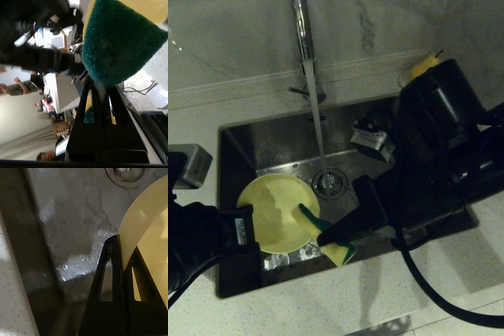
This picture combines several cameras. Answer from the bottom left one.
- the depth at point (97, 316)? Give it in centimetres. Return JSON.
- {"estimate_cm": 7.7}
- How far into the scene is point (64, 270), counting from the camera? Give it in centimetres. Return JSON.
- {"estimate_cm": 44.3}
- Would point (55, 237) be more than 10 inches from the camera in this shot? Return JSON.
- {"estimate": true}
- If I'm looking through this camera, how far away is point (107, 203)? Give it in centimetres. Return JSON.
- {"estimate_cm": 45.6}
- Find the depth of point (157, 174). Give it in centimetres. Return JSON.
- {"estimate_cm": 46.4}
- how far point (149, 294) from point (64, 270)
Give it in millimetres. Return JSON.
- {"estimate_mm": 364}
